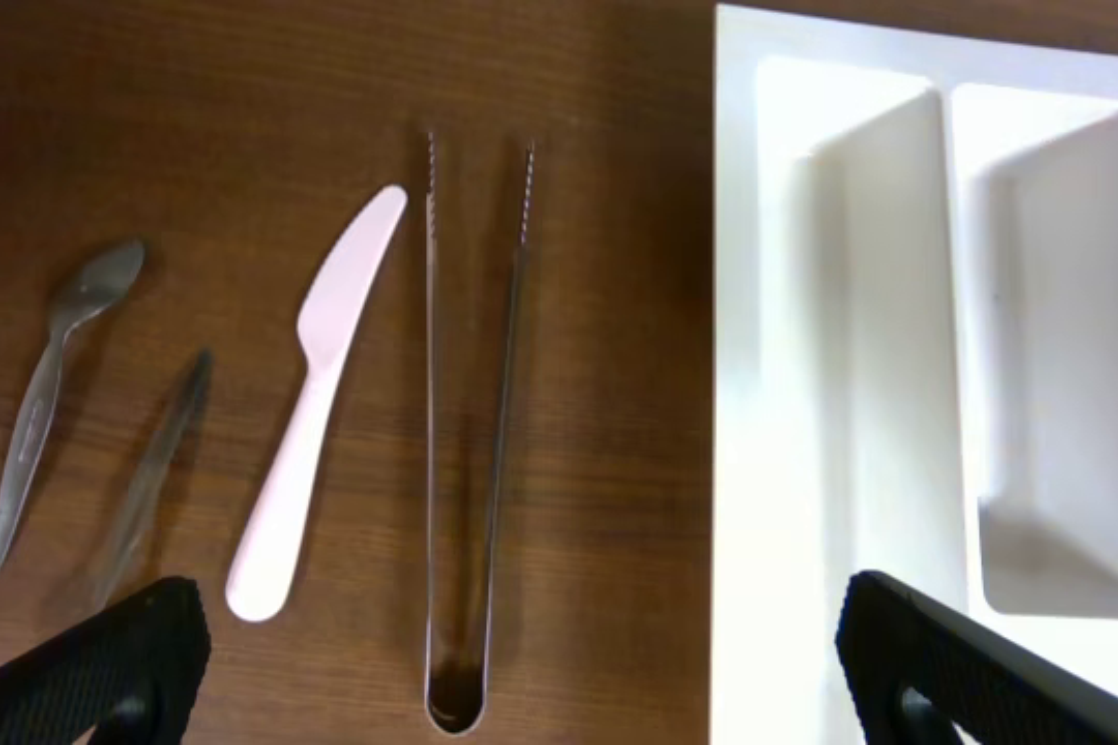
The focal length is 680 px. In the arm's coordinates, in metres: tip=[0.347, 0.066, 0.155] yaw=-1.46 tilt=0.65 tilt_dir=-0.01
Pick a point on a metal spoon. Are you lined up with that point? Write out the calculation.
Metal spoon: at (92, 292)
Spot straight below the gripper: (483, 543)
Gap right in the picture ≈ -0.152 m
Gap up in the picture ≈ 0.091 m
Picture right, in the arm's axes = (cos(yaw), sin(yaw)) = (cos(-1.46), sin(-1.46)) = (0.111, -0.994)
Picture up, in the arm's axes = (-sin(yaw), cos(yaw)) = (0.994, 0.111)
Move = gap right × picture right + gap up × picture up = -0.152 × (0.111, -0.994) + 0.091 × (0.994, 0.111) = (0.074, 0.161) m
Goal = tip + move = (0.347, 0.066) + (0.074, 0.161) = (0.421, 0.227) m
Distance to move = √(0.074² + 0.161²) = 0.177 m
Lined up (within 0.02 m)? 0.177 ≥ 0.02, so no
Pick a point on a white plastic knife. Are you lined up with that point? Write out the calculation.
White plastic knife: at (334, 301)
Spot straight below the gripper: (483, 543)
Gap right in the picture ≈ -0.060 m
Gap up in the picture ≈ 0.092 m
Picture right, in the arm's axes = (cos(yaw), sin(yaw)) = (cos(-1.46), sin(-1.46)) = (0.111, -0.994)
Picture up, in the arm's axes = (-sin(yaw), cos(yaw)) = (0.994, 0.111)
Move = gap right × picture right + gap up × picture up = -0.060 × (0.111, -0.994) + 0.092 × (0.994, 0.111) = (0.085, 0.070) m
Goal = tip + move = (0.347, 0.066) + (0.085, 0.070) = (0.432, 0.136) m
Distance to move = √(0.085² + 0.070²) = 0.110 m
Lined up (within 0.02 m)? 0.110 ≥ 0.02, so no
